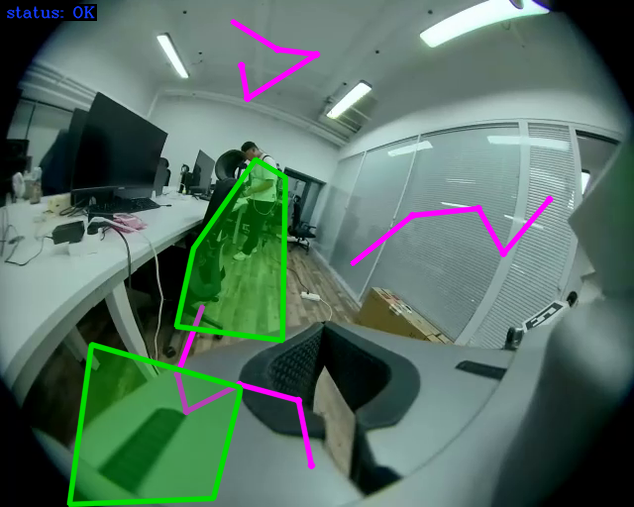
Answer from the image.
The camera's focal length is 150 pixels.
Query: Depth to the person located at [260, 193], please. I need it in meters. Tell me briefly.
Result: Somewhere near 1.86 metres.
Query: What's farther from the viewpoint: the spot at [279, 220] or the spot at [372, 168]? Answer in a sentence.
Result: The spot at [279, 220] sits farther back.
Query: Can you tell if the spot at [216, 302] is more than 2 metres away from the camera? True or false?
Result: false
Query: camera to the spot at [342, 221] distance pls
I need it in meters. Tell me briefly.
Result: About 2.91 metres from the camera.
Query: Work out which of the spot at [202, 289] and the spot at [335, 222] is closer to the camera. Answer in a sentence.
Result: The spot at [202, 289] is closest.
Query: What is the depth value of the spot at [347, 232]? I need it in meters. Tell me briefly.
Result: Maybe 2.67 metres.
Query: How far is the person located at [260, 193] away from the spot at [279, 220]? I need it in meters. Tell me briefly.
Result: 1.55 metres
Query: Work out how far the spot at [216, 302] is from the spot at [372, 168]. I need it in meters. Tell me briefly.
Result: 2.85 metres
